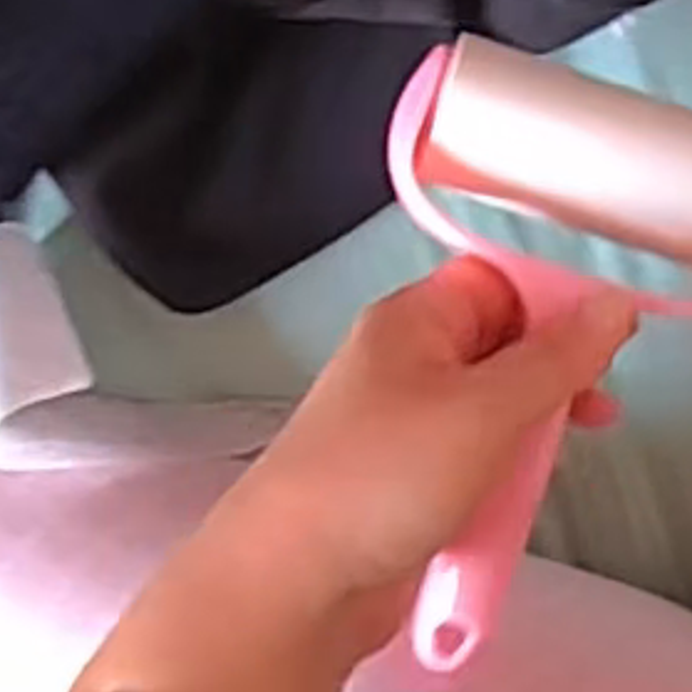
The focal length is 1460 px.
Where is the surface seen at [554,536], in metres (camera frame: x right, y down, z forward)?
(0.078, 0.071, 0.539)

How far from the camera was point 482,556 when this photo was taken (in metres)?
0.415

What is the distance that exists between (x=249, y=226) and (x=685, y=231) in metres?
0.161

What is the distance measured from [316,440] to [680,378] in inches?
7.98

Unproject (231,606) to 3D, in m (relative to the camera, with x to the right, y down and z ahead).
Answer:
(-0.026, 0.060, 0.341)

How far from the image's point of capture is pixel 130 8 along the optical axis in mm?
432

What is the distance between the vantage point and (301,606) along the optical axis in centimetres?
34.4

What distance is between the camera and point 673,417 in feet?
1.712

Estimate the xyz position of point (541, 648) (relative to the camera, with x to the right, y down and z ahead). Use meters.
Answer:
(0.063, 0.098, 0.469)

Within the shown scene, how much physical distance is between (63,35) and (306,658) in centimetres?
20.3

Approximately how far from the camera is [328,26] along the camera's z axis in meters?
0.499

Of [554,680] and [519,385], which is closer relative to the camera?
[519,385]

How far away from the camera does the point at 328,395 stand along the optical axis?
373mm

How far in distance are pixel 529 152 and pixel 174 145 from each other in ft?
0.453

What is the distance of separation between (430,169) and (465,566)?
0.375ft

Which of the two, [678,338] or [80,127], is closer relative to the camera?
[80,127]

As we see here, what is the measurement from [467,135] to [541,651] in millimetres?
171

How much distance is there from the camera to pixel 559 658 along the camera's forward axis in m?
0.466

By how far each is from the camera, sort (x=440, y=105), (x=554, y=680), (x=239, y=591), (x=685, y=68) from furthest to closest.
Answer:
(x=685, y=68) > (x=554, y=680) > (x=440, y=105) > (x=239, y=591)

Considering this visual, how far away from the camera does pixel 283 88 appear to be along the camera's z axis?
19.72 inches

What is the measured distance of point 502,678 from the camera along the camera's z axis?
45.1 cm

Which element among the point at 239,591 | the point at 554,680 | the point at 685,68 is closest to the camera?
the point at 239,591

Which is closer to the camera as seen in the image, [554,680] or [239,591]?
[239,591]
